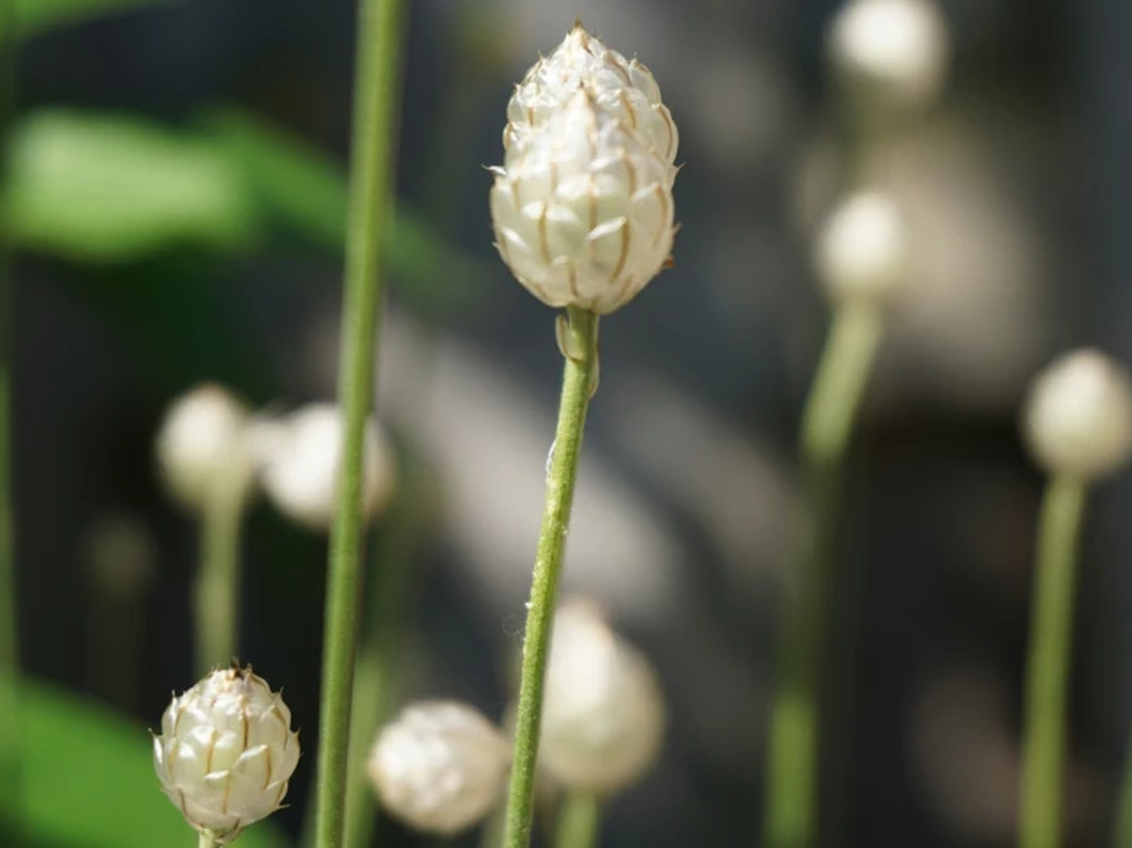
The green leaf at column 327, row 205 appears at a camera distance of 31cm.
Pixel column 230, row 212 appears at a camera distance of 30cm.
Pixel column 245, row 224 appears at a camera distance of 30cm.
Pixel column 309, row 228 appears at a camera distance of 30cm.
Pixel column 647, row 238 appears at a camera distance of 15cm.
